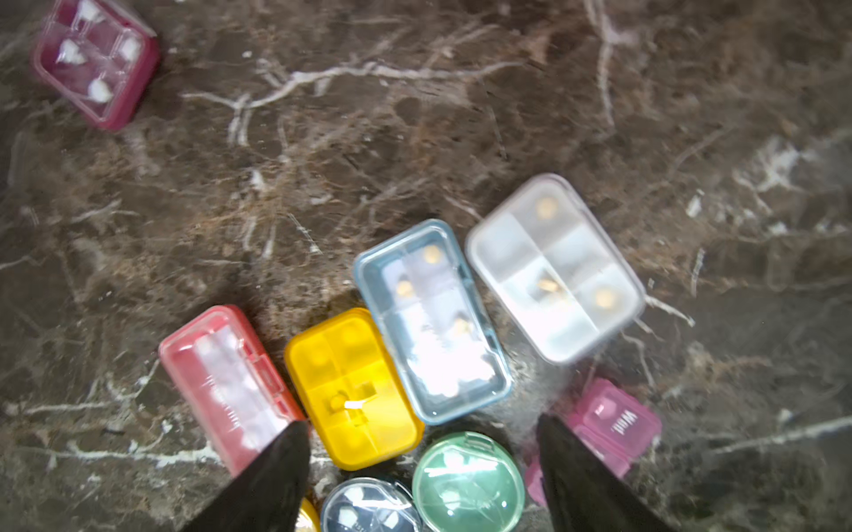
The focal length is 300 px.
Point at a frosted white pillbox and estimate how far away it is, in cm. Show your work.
Position in the image: (542, 253)
Edge pixels: (503, 202), (607, 337)
Span in pixels = √((607 − 503)² + (337 − 202)²) = 170 px
Real span ≈ 9.6 cm
Distance = focal length × real span / span in pixels = 300 × 9.6 / 170 = 16.9 cm
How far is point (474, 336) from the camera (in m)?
0.184
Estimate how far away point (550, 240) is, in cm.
17.2
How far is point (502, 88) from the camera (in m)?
0.184
